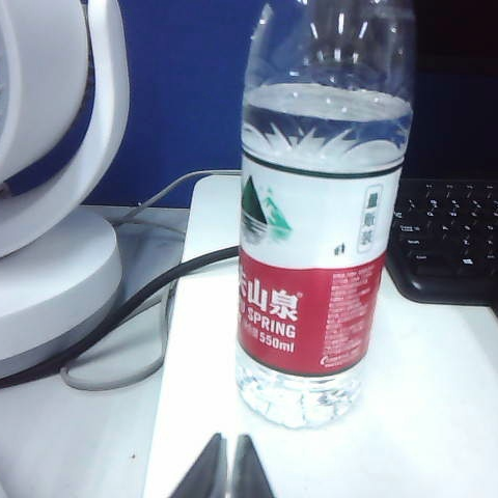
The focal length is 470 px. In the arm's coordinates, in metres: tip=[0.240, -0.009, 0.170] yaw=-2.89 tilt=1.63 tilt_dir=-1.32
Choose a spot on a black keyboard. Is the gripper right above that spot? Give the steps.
Black keyboard: at (461, 232)
Spot straight below the gripper: below the picture
Gap right in the picture: about 0.151 m
Gap up in the picture: about 0.267 m
Picture right, in the arm's axes = (cos(yaw), sin(yaw)) = (cos(-2.89), sin(-2.89)) = (-0.969, -0.249)
Picture up, in the arm's axes = (-sin(yaw), cos(yaw)) = (0.249, -0.969)
Move = gap right * picture right + gap up * picture up = 0.151 * (-0.969, -0.249) + 0.267 * (0.249, -0.969) = (-0.080, -0.296) m
New position = tip + move = (0.240, -0.009) + (-0.080, -0.296) = (0.160, -0.305) m
Distance to move = sqrt((-0.080)^2 + (-0.296)^2) = 0.307 m
Lined up (within 0.02 m)? 0.307 >= 0.02, so no
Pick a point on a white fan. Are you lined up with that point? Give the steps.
White fan: at (49, 93)
Spot straight below the gripper: below the picture
Gap right in the picture: about -0.119 m
Gap up in the picture: about 0.203 m
Picture right, in the arm's axes = (cos(yaw), sin(yaw)) = (cos(-2.89), sin(-2.89)) = (-0.969, -0.249)
Picture up, in the arm's axes = (-sin(yaw), cos(yaw)) = (0.249, -0.969)
Move = gap right * picture right + gap up * picture up = -0.119 * (-0.969, -0.249) + 0.203 * (0.249, -0.969) = (0.166, -0.167) m
New position = tip + move = (0.240, -0.009) + (0.166, -0.167) = (0.406, -0.176) m
Distance to move = sqrt(0.166^2 + (-0.167)^2) = 0.235 m
Lined up (within 0.02 m)? 0.235 >= 0.02, so no
